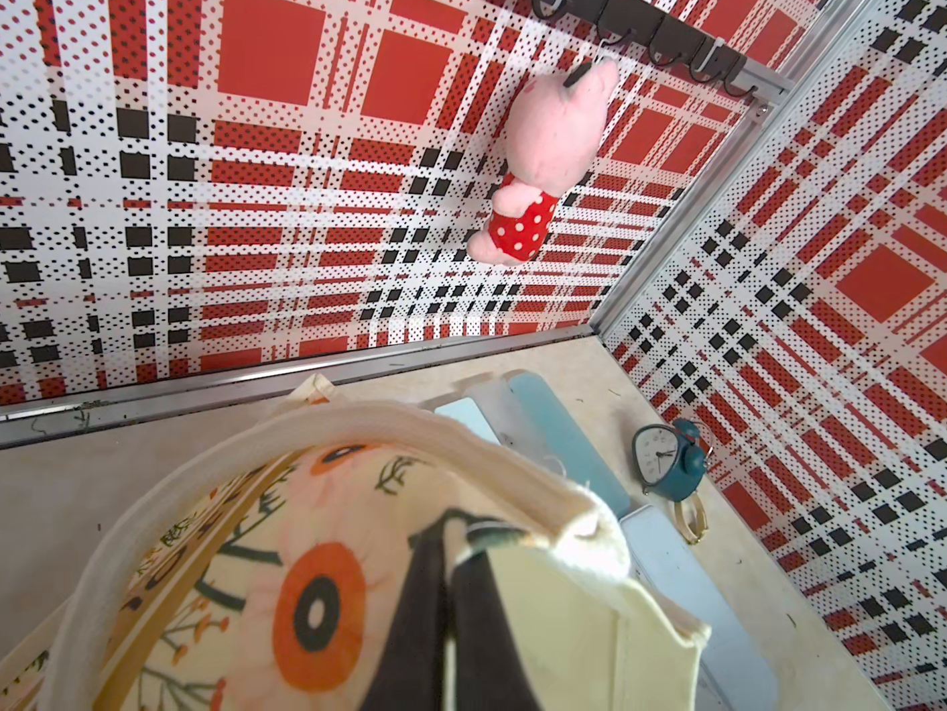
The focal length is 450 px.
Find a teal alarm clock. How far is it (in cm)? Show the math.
Pixel: (669, 452)
Edge pixels: (637, 470), (708, 452)
Size in pixels = sqrt((708 - 637)^2 + (470 - 452)^2) = 73 px
Real size ≈ 9.4 cm
Distance from the camera = focal length * real size / size in pixels = 450 * 9.4 / 73 = 57.9 cm
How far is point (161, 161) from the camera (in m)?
0.352
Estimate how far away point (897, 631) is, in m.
0.601
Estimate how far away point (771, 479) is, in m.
0.708
